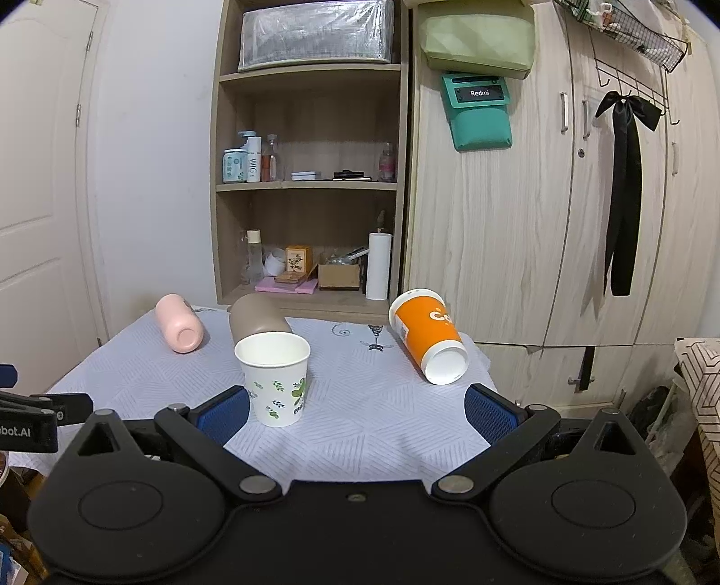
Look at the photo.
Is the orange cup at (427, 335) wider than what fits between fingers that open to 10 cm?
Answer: No.
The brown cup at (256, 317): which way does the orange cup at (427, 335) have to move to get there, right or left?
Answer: left
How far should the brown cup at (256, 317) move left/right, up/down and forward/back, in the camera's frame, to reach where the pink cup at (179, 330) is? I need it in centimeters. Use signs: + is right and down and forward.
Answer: -12.1, +1.8, +1.4
